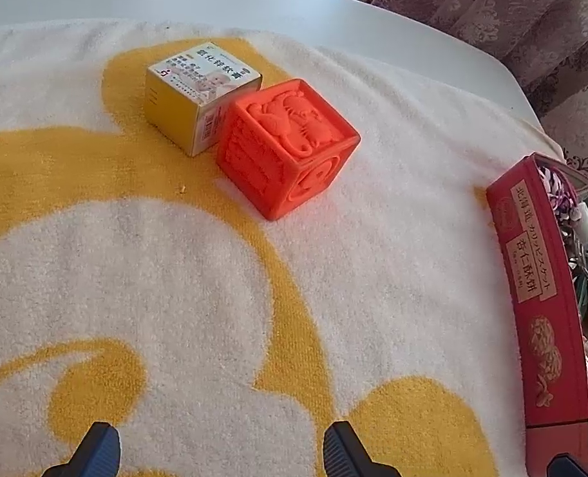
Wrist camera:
Operator: Kindly provide the distance between the surface at [239, 14] and the surface at [518, 345]. Report lengths in millimeters.
Robot: The direct distance between the surface at [239, 14] and the surface at [518, 345] works out to 361 mm.
Operator: Kindly provide the distance between the surface at [494, 256] and the surface at [491, 252]. Report lengths in millimeters.
Robot: The direct distance between the surface at [494, 256] and the surface at [491, 252] works out to 5 mm.
Operator: Kindly provide the distance between the surface at [246, 114] and the surface at [283, 297]. Report lengths in millimeters.
Robot: The direct distance between the surface at [246, 114] and the surface at [283, 297] works out to 97 mm.
Operator: Which of the surface at [246, 114] and the surface at [518, 345] is at the greater distance from the camera?
Robot: Of the surface at [246, 114] and the surface at [518, 345], the camera is farther from the surface at [518, 345].
Operator: Which is the more faraway one, the surface at [491, 252] or the surface at [283, 297]?
Robot: Between the surface at [491, 252] and the surface at [283, 297], the greater distance from the camera belongs to the surface at [491, 252].
Operator: How far does the surface at [239, 14] lie from the point of view of this shot? Report lengths in millimeters.
Robot: The range from the camera to the surface at [239, 14] is 331 mm.
Operator: The surface at [212, 166] or the surface at [494, 256], farther from camera?
Robot: As for the surface at [212, 166] and the surface at [494, 256], the farther away is the surface at [494, 256].
